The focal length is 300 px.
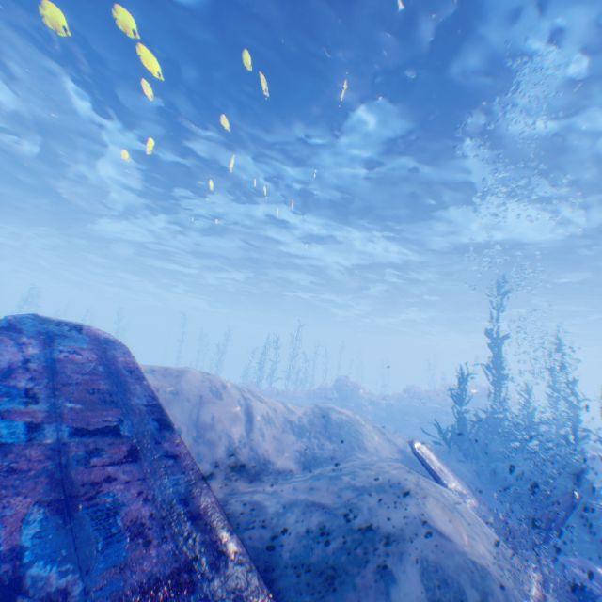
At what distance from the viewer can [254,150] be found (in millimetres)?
13258

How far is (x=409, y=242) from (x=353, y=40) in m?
13.0

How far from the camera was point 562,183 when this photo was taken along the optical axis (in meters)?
12.6

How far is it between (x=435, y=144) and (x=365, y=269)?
47.6 ft

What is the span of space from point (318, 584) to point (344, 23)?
11.7 m

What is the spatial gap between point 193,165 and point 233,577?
51.8ft

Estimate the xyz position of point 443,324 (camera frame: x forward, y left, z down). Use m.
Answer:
(42.75, -20.24, 3.41)

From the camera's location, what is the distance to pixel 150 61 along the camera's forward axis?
255 inches

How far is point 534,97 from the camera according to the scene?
9.19 metres

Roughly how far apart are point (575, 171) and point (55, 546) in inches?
686

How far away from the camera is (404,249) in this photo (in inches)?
818

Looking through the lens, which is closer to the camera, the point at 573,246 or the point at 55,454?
the point at 55,454

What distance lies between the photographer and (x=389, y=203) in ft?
51.5

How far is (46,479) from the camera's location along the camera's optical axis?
300cm

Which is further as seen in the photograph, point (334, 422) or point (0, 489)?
point (334, 422)

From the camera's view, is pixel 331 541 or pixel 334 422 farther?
pixel 334 422

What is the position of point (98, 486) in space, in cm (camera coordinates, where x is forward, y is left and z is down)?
(325, 219, 200)

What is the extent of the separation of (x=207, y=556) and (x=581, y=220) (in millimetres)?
19948

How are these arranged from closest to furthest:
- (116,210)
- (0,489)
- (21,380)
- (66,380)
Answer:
(0,489), (21,380), (66,380), (116,210)

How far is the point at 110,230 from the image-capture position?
2523cm

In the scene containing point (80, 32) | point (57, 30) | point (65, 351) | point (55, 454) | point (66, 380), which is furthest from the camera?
point (80, 32)

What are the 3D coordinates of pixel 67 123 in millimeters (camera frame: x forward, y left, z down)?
(13250, 10289, -7805)

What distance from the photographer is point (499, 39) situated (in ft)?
25.7
